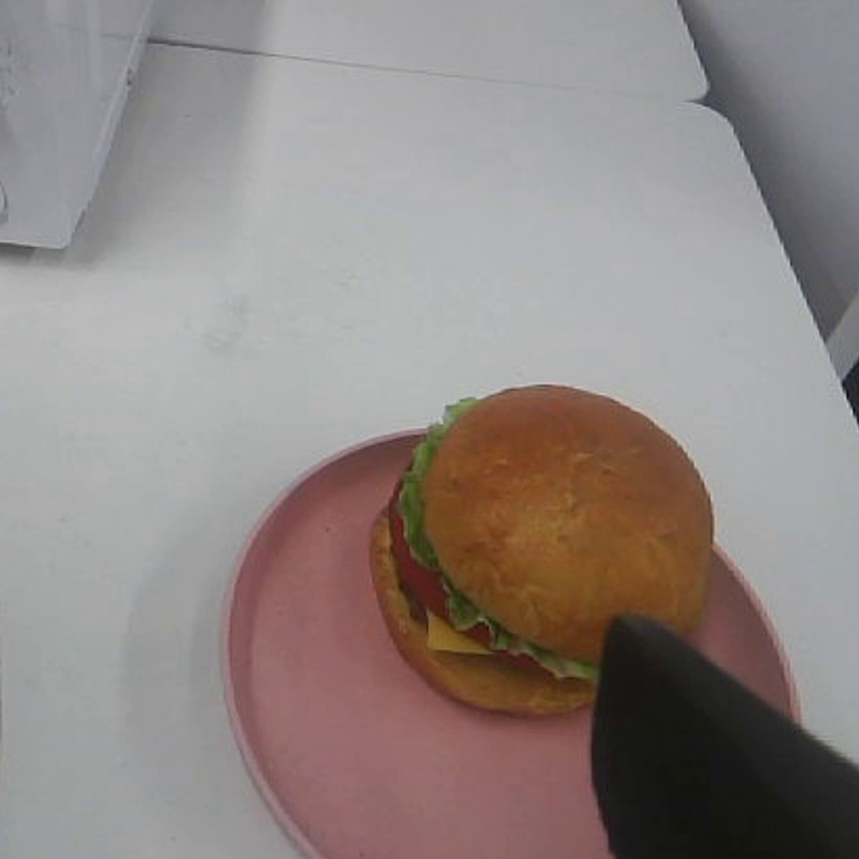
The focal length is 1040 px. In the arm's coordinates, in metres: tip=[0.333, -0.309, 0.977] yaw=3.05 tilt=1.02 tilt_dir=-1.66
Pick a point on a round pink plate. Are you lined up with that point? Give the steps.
Round pink plate: pixel (331, 786)
Where the gripper would land if it went straight down: below the image
Error right in the image ≈ 0.012 m
Error up in the image ≈ 0.066 m
Image right, in the arm's axes = (cos(yaw), sin(yaw)) = (cos(3.05), sin(3.05)) = (-0.996, 0.091)
Image up, in the arm's axes = (-sin(yaw), cos(yaw)) = (-0.091, -0.996)
Move = error right × image right + error up × image up = 0.012 × (-0.996, 0.091) + 0.066 × (-0.091, -0.996) = (-0.018, -0.065) m
New position = tip + move = (0.333, -0.309) + (-0.018, -0.065) = (0.315, -0.374) m
Length of the move = √((-0.018)² + (-0.065)²) = 0.067 m
Lined up (within 0.02 m)? 0.067 ≥ 0.02, so no
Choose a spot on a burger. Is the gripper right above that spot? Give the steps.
Burger: pixel (550, 544)
Where the gripper would land if it went straight down: below the image
Error right in the image ≈ 0.080 m
Error up in the image ≈ 0.117 m
Image right, in the arm's axes = (cos(yaw), sin(yaw)) = (cos(3.05), sin(3.05)) = (-0.996, 0.091)
Image up, in the arm's axes = (-sin(yaw), cos(yaw)) = (-0.091, -0.996)
Move = error right × image right + error up × image up = 0.080 × (-0.996, 0.091) + 0.117 × (-0.091, -0.996) = (-0.090, -0.109) m
New position = tip + move = (0.333, -0.309) + (-0.090, -0.109) = (0.243, -0.418) m
Length of the move = √((-0.090)² + (-0.109)²) = 0.141 m
Lined up (within 0.02 m)? 0.141 ≥ 0.02, so no
